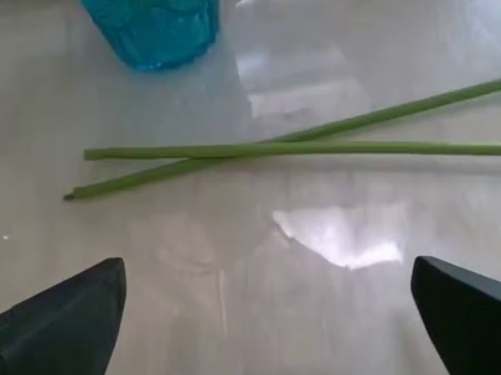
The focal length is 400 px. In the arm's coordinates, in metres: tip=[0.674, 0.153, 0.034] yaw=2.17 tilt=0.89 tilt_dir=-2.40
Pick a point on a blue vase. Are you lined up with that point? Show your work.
Blue vase: at (155, 17)
Going straight down, the gripper lands at: (284, 299)
Error right in the picture: about -0.041 m
Error up in the picture: about 0.099 m
Picture right, in the arm's axes = (cos(yaw), sin(yaw)) = (cos(2.17), sin(2.17)) = (-0.564, 0.826)
Picture up, in the arm's axes = (-sin(yaw), cos(yaw)) = (-0.826, -0.564)
Move = error right * picture right + error up * picture up = -0.041 * (-0.564, 0.826) + 0.099 * (-0.826, -0.564) = (-0.059, -0.090) m
New position = tip + move = (0.674, 0.153) + (-0.059, -0.090) = (0.615, 0.063) m
Length of the move = sqrt((-0.059)^2 + (-0.090)^2) = 0.108 m
Lined up (within 0.02 m)? 0.108 >= 0.02, so no
